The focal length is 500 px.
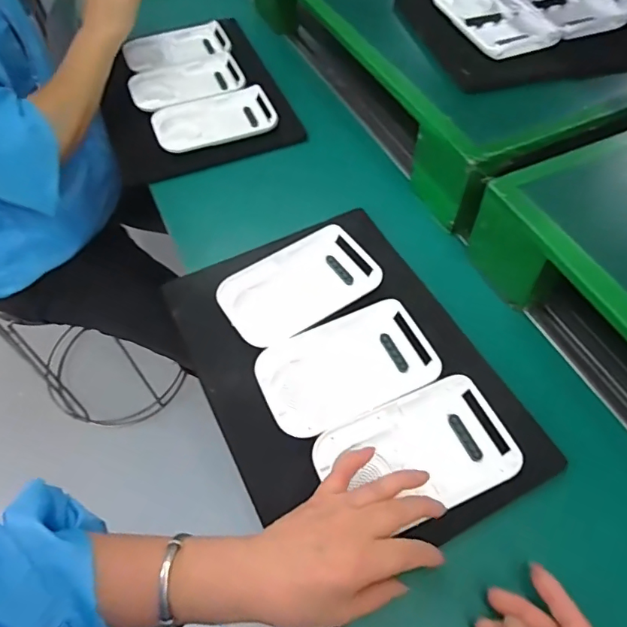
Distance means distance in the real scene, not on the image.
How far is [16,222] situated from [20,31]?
0.860ft

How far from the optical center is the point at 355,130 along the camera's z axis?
0.669 m

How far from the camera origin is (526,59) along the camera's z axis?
0.565 m

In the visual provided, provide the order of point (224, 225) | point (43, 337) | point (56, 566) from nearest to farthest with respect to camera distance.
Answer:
point (56, 566)
point (224, 225)
point (43, 337)

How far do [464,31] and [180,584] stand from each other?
62.9 centimetres

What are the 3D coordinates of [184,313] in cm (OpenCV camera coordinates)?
(-12.7, 0.0, 49.4)

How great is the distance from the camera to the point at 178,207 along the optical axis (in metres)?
0.601

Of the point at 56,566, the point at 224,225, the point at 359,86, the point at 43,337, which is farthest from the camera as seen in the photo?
the point at 43,337

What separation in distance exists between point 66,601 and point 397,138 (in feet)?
2.011

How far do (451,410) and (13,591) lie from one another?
1.116 ft

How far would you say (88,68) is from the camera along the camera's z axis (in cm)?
62.0

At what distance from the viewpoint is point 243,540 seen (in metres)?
0.359

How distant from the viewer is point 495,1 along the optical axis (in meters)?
0.622

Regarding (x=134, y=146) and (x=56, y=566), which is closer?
(x=56, y=566)

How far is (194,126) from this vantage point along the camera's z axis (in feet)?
2.206

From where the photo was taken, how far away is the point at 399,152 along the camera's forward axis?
2.140 feet

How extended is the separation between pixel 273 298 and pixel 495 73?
0.354 metres

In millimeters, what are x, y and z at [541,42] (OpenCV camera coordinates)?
(260, -309, 572)

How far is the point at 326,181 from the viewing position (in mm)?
625

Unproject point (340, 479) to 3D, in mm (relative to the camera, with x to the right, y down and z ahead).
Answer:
(21, 126, 381)

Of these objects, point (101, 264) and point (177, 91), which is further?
point (101, 264)

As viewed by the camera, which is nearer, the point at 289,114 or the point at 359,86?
the point at 289,114

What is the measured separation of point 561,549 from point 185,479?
954 mm
